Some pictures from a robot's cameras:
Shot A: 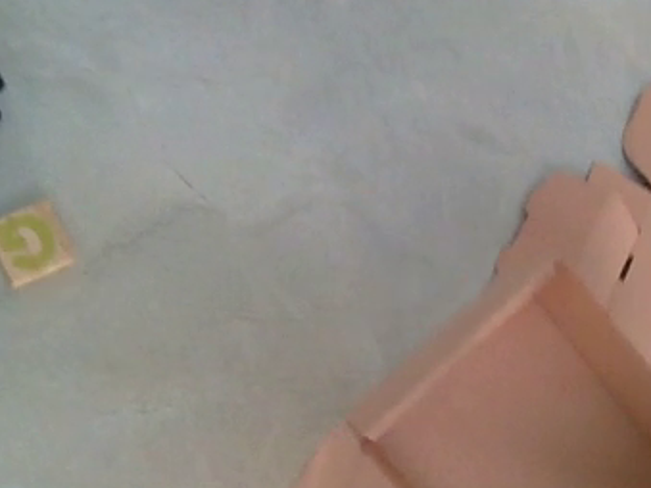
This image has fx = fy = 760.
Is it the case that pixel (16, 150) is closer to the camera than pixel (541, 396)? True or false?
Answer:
true
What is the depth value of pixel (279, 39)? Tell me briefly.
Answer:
Roughly 42.8 cm.
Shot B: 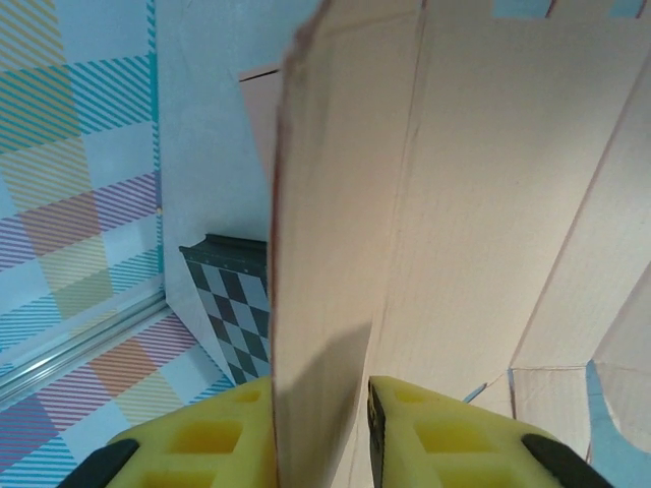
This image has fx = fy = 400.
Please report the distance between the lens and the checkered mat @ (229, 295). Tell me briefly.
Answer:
Roughly 45.5 cm.
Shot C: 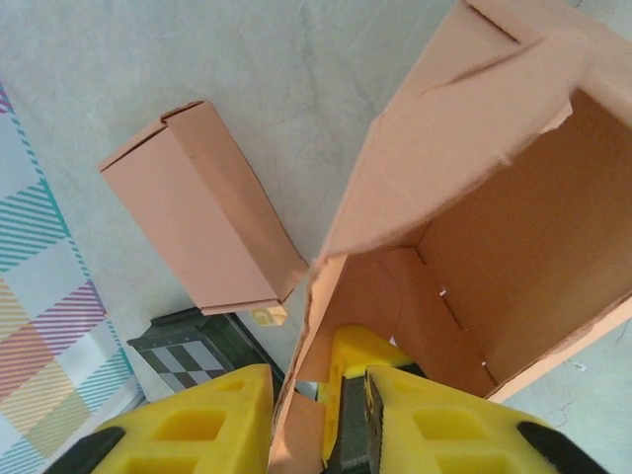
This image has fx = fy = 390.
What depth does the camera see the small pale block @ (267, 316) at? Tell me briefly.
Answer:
Roughly 35.7 cm from the viewpoint.
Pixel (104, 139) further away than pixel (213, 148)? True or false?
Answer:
true
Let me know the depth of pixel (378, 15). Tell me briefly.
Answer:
I'd estimate 18.8 cm.
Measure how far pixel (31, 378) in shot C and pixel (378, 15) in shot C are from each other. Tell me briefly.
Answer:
Close to 64.9 cm.
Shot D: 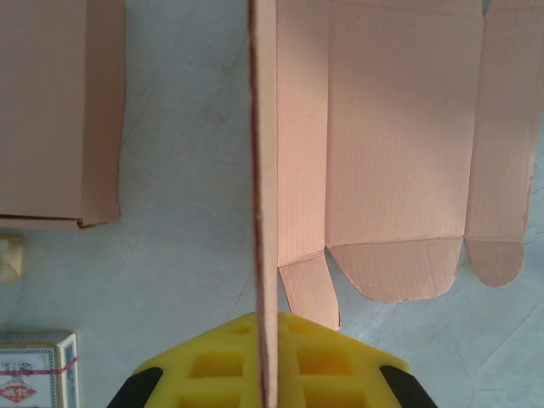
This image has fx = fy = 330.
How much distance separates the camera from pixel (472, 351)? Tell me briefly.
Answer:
Maybe 23.1 cm.
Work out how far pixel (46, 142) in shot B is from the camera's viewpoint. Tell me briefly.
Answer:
44.0 cm, roughly.
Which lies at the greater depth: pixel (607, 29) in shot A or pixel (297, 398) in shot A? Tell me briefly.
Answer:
Pixel (607, 29) in shot A lies farther out.
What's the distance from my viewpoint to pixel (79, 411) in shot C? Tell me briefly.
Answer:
Depth: 66.1 cm.
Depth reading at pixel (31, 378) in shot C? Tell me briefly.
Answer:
Estimated at 55.3 cm.
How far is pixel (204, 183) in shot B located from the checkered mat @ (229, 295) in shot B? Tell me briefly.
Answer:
Roughly 13.5 cm in a straight line.
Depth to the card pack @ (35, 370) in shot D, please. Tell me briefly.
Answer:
21.5 cm or so.
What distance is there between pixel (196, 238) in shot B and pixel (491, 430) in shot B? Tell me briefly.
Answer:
Best guess: 53.1 cm.
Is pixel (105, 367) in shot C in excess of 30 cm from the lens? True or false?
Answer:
true
